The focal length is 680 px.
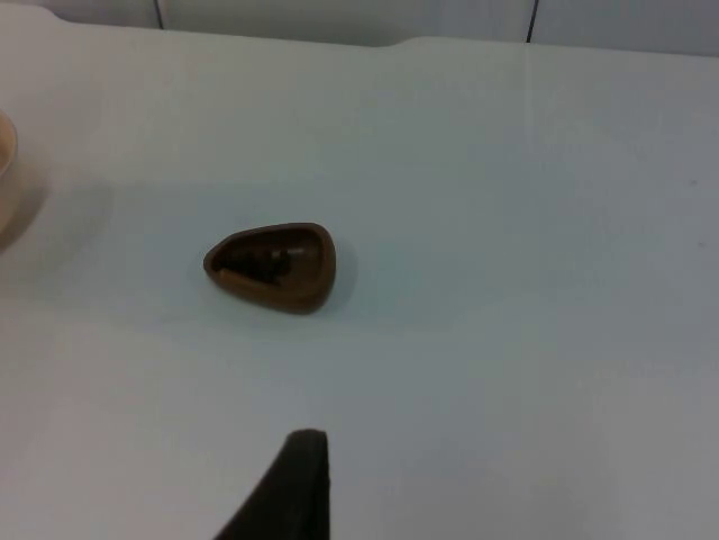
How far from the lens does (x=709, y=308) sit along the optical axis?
1.630 ft

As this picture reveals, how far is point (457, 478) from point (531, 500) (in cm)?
4.4

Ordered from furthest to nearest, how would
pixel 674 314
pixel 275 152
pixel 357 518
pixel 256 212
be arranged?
pixel 275 152, pixel 256 212, pixel 674 314, pixel 357 518

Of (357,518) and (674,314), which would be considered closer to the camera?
(357,518)

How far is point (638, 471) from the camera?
1.358 ft

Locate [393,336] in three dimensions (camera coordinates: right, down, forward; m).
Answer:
(0.025, 0.033, 0.476)

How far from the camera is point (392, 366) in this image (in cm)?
46.0

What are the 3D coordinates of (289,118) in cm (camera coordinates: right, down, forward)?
(-6.4, -15.9, 63.8)

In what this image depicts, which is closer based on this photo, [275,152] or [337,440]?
[337,440]

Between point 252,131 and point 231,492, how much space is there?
345 mm

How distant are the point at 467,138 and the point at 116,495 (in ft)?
1.363

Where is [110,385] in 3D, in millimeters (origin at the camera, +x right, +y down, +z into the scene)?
(-161, 62, 448)

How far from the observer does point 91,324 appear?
0.479 m

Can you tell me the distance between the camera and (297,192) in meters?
0.572

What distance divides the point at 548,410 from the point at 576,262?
137 millimetres

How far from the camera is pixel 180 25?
2.472ft

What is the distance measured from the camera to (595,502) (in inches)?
15.79

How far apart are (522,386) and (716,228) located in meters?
0.231

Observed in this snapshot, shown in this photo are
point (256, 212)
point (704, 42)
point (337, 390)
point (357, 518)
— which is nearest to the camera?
point (357, 518)

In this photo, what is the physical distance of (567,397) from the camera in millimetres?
447

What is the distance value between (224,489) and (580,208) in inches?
14.06

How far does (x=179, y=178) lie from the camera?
581 mm

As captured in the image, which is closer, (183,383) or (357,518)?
(357,518)
